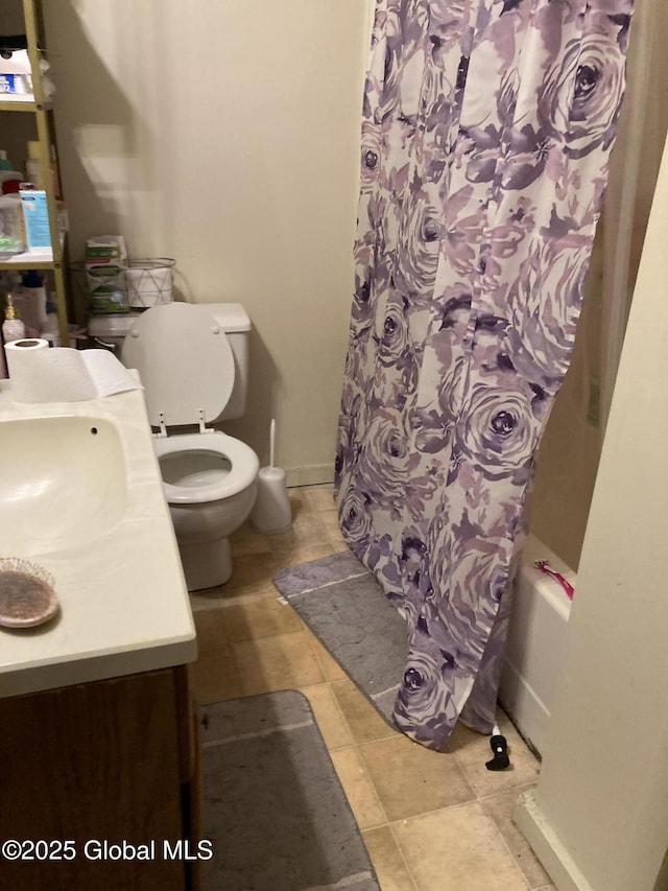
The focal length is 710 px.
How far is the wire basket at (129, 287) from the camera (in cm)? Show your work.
Opposite edges: (72, 287), (174, 284)
Physical size parallel to the image plane ≈ 30.9 cm
Apparent size = sqrt((174 - 72)^2 + (287 - 284)^2) = 102 px
Distance = focal length * physical size / apparent size = 710 * 30.9 / 102 = 215.1 cm
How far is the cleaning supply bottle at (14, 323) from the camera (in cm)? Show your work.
Opposite edges: (8, 294), (15, 341)
Physical size parallel to the image plane ≈ 10.5 cm
Apparent size = sqrt((15 - 8)^2 + (341 - 294)^2) = 48 px
Distance = focal length * physical size / apparent size = 710 * 10.5 / 48 = 155.3 cm
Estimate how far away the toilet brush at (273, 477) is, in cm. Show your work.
Opposite edges: (272, 418), (272, 533)
Physical size parallel to the image plane ≈ 39.1 cm
Apparent size = 533 - 418 = 115 px
Distance = focal length * physical size / apparent size = 710 * 39.1 / 115 = 241.4 cm
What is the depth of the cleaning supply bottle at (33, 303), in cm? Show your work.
Opposite edges: (30, 270), (32, 338)
Physical size parallel to the image plane ≈ 16.3 cm
Apparent size = sqrt((32 - 30)^2 + (338 - 270)^2) = 68 px
Distance = focal length * physical size / apparent size = 710 * 16.3 / 68 = 170.2 cm
